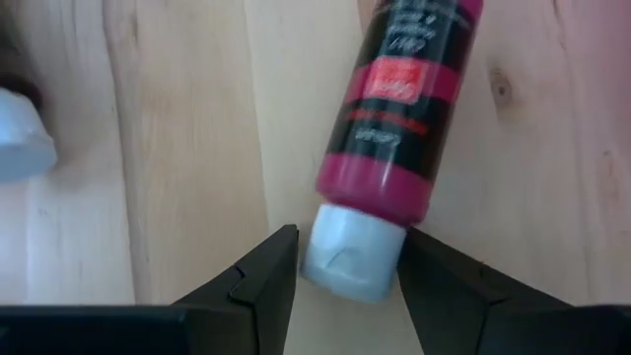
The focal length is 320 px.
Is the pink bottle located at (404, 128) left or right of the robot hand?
That's right.
